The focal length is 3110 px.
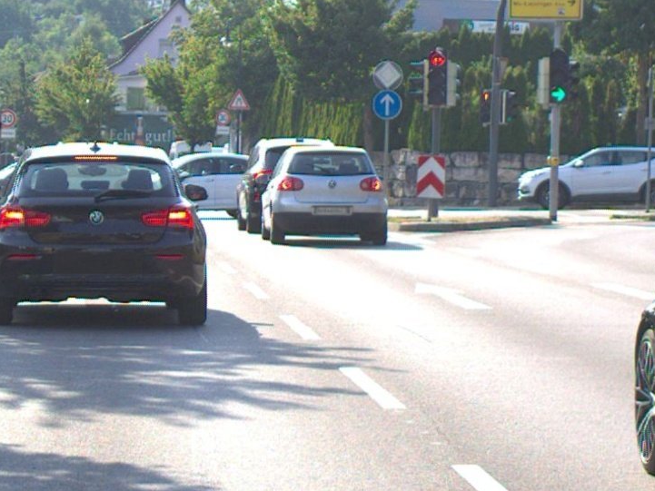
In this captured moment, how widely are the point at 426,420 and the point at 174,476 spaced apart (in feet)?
9.95

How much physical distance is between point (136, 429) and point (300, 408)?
1429 millimetres

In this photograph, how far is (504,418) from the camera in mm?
16658

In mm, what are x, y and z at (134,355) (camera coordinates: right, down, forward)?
(-1321, 748, 21340)

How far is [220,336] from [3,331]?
1691 millimetres

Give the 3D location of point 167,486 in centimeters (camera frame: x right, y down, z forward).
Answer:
(-69, 103, 1338)

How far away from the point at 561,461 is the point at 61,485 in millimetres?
2518

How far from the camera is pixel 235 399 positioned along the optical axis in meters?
17.6

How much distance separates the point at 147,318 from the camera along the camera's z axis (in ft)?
85.2

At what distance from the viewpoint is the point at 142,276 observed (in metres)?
23.8

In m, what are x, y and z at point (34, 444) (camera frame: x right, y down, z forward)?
(-1.42, 0.96, 15.12)

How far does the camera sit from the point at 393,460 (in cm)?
1443

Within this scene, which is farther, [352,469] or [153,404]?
[153,404]

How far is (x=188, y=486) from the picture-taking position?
528 inches

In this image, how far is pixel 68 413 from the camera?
1674 cm

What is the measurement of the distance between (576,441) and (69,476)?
2956mm

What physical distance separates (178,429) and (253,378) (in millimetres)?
3241

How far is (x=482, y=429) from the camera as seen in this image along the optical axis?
16136mm

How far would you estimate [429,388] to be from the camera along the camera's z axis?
18.7 m
